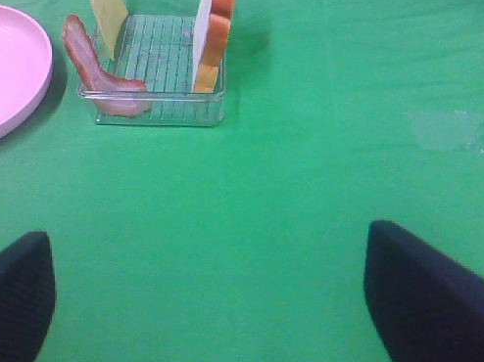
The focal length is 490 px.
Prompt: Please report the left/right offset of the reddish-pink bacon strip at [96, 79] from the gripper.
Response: Left 9.1 centimeters.

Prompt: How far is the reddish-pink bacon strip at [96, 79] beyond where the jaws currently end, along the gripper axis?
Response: Roughly 33.5 centimeters.

